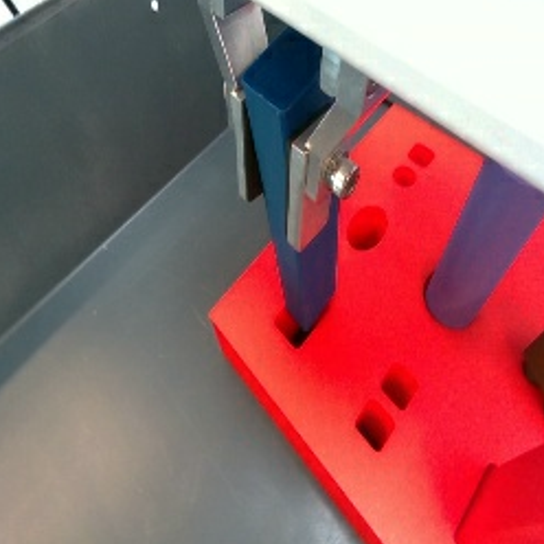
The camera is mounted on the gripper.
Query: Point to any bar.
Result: (310, 279)
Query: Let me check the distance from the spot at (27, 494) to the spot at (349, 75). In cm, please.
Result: 30.4 centimetres
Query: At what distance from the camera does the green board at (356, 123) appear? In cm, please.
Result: not visible
